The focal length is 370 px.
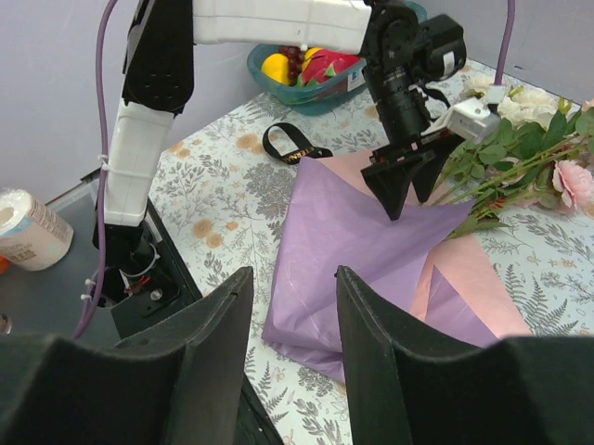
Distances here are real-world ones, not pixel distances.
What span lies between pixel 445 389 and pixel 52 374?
4.5 cm

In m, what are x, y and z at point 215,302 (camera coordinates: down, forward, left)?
(0.021, 0.102, 0.023)

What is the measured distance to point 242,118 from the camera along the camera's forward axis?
80.1 centimetres

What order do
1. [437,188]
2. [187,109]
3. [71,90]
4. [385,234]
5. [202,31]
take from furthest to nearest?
1. [187,109]
2. [71,90]
3. [437,188]
4. [385,234]
5. [202,31]

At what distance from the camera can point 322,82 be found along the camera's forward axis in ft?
2.307

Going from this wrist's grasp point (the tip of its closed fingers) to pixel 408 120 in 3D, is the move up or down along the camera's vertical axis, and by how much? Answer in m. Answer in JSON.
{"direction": "up", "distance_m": 0.149}

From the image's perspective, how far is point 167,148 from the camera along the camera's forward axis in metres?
0.796

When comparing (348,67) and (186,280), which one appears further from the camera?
(348,67)

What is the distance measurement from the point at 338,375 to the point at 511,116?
1.566ft

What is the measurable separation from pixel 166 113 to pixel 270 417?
1.239 feet

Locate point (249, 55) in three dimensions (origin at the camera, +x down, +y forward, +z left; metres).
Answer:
(-0.373, 0.789, 0.105)

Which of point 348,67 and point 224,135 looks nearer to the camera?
point 348,67

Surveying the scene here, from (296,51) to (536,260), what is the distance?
1.967 ft

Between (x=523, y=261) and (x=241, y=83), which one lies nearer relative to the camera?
(x=523, y=261)

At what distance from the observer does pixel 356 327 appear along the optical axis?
0.319ft

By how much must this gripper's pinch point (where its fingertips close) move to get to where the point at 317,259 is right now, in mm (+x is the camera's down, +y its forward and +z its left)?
(27, 366, -30)

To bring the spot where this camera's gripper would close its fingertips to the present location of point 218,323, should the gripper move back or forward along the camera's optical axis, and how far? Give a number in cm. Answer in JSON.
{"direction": "back", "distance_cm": 6.3}

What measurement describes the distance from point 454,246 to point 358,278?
1.456ft

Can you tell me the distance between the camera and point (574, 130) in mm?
504

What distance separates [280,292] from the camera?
0.483 metres

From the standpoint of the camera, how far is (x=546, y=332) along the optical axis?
43.3 centimetres

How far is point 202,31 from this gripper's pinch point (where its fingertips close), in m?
0.290

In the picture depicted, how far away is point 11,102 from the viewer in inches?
25.02

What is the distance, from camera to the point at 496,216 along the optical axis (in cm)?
52.4

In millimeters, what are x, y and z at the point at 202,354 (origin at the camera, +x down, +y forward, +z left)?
(25, 72, 19)

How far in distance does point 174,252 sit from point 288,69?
44.8cm

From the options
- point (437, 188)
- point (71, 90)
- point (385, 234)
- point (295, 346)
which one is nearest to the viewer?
point (295, 346)
